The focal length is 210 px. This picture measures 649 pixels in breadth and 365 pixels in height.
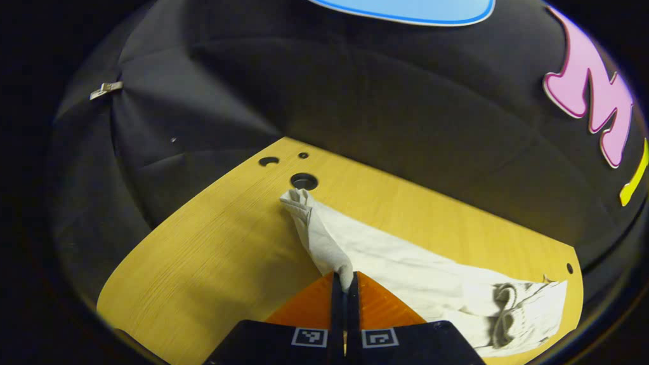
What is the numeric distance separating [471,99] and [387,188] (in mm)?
267

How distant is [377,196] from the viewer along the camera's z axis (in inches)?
15.63

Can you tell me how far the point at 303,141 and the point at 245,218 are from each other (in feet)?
0.927

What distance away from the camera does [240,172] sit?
40.8cm

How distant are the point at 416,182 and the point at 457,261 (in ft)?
0.736

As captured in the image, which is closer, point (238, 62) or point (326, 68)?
point (326, 68)

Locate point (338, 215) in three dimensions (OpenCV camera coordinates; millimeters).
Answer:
(22, 59, 317)

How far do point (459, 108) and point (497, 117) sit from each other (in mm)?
69

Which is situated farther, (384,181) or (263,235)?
(384,181)

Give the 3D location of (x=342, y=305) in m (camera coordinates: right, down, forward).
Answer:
(0.008, 0.076, 0.092)

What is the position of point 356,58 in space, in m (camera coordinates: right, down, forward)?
(0.044, -0.220, 0.259)

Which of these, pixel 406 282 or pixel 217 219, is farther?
pixel 217 219

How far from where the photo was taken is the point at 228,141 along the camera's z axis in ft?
1.718

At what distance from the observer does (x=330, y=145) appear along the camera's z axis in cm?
46.5

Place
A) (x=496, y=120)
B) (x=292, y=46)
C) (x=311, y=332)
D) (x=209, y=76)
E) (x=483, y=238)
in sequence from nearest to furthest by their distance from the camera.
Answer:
(x=311, y=332)
(x=496, y=120)
(x=292, y=46)
(x=483, y=238)
(x=209, y=76)

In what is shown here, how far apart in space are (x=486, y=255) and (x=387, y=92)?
39.8cm

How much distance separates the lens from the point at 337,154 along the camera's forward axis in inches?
19.27

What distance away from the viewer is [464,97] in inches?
8.97

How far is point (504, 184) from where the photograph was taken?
300mm

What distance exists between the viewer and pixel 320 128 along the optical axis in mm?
433

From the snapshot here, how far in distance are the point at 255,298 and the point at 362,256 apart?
0.154 meters

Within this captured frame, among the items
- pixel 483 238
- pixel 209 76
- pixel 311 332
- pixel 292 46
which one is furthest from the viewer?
pixel 209 76

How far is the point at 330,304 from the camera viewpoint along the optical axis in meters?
0.092
